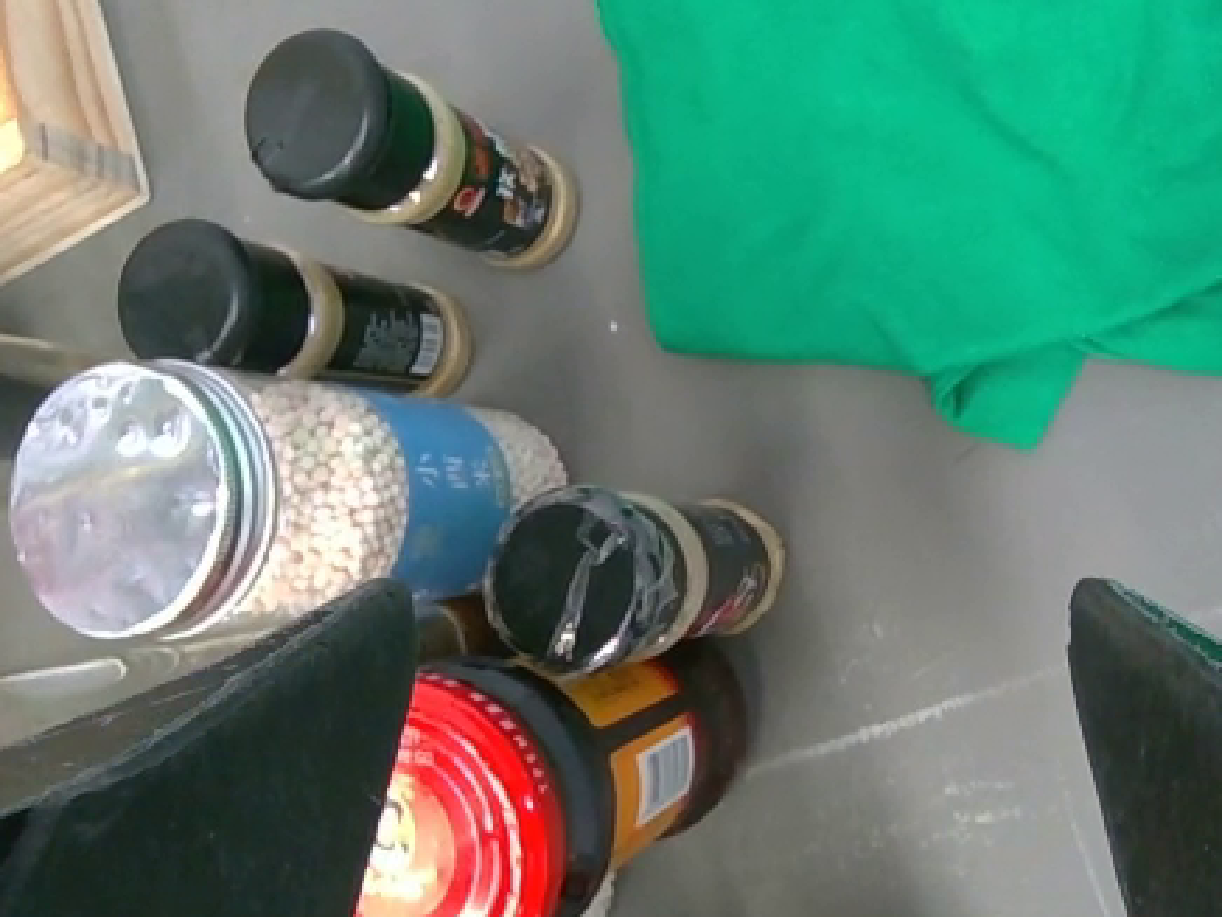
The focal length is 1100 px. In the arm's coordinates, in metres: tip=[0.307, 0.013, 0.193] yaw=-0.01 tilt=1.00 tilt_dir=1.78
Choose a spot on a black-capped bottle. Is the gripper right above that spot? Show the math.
Black-capped bottle: at (354, 133)
Spot straight below the gripper: (939, 576)
Gap right in the picture ≈ -0.120 m
Gap up in the picture ≈ 0.104 m
Picture right, in the arm's axes = (cos(yaw), sin(yaw)) = (cos(-0.01), sin(-0.01)) = (1.000, -0.010)
Picture up, in the arm's axes = (-sin(yaw), cos(yaw)) = (0.010, 1.000)
Move = gap right × picture right + gap up × picture up = -0.120 × (1.000, -0.010) + 0.104 × (0.010, 1.000) = (-0.119, 0.105) m
Target = tip + move = (0.307, 0.013) + (-0.119, 0.105) = (0.188, 0.118) m
Distance to move = √((-0.119)² + 0.105²) = 0.159 m
Lined up (within 0.02 m)? 0.159 ≥ 0.02, so no
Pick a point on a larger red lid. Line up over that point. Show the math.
Larger red lid: at (466, 862)
Spot straight below the gripper: (939, 576)
Gap right in the picture ≈ -0.069 m
Gap up in the picture ≈ -0.053 m
Picture right, in the arm's axes = (cos(yaw), sin(yaw)) = (cos(-0.01), sin(-0.01)) = (1.000, -0.010)
Picture up, in the arm's axes = (-sin(yaw), cos(yaw)) = (0.010, 1.000)
Move = gap right × picture right + gap up × picture up = -0.069 × (1.000, -0.010) + (-0.053) × (0.010, 1.000) = (-0.070, -0.052) m
Target = tip + move = (0.307, 0.013) + (-0.070, -0.052) = (0.237, -0.039) m
Distance to move = √((-0.070)² + (-0.052)²) = 0.087 m
Lined up before moving (within 0.02 m)? 0.087 ≥ 0.02, so no
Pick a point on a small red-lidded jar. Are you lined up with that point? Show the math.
Small red-lidded jar: at (533, 780)
Spot straight below the gripper: (939, 576)
Gap right in the picture ≈ -0.058 m
Gap up in the picture ≈ -0.038 m
Picture right, in the arm's axes = (cos(yaw), sin(yaw)) = (cos(-0.01), sin(-0.01)) = (1.000, -0.010)
Picture up, in the arm's axes = (-sin(yaw), cos(yaw)) = (0.010, 1.000)
Move = gap right × picture right + gap up × picture up = -0.058 × (1.000, -0.010) + (-0.038) × (0.010, 1.000) = (-0.058, -0.037) m
Target = tip + move = (0.307, 0.013) + (-0.058, -0.037) = (0.249, -0.024) m
Distance to move = √((-0.058)² + (-0.037)²) = 0.069 m
Lined up (within 0.02 m)? 0.069 ≥ 0.02, so no
